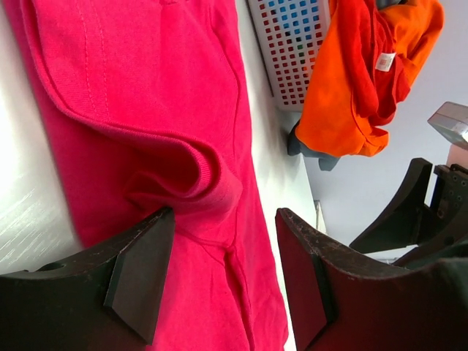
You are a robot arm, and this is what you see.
To back away from the crimson fabric seen at <139, 80>, should the gripper move toward the left or right side of the image?
right
With col = 1 - int(2 * x / width), which index would the crimson fabric seen at <139, 80> get, column 0 or column 1?
column 1
